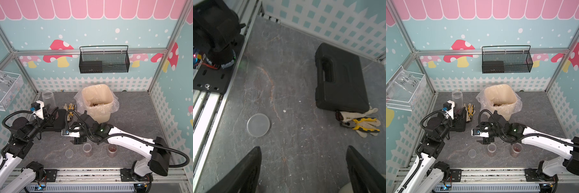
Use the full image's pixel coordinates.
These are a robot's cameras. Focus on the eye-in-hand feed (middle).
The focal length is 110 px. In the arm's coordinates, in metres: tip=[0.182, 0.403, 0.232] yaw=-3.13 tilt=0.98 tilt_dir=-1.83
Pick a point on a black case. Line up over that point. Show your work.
Black case: pixel (340, 80)
Going straight down, the gripper lands at: (272, 152)
Error right in the picture: about 0.190 m
Error up in the picture: about 0.209 m
Picture right, in the arm's axes = (cos(yaw), sin(yaw)) = (cos(-3.13), sin(-3.13)) = (-1.000, -0.012)
Picture up, in the arm's axes = (-sin(yaw), cos(yaw)) = (0.012, -1.000)
Move = error right * picture right + error up * picture up = 0.190 * (-1.000, -0.012) + 0.209 * (0.012, -1.000) = (-0.187, -0.211) m
Goal = tip + move = (0.182, 0.403) + (-0.187, -0.211) = (-0.005, 0.192) m
Length of the move = sqrt((-0.187)^2 + (-0.211)^2) = 0.282 m
Lined up before moving (within 0.02 m)? 0.282 >= 0.02, so no
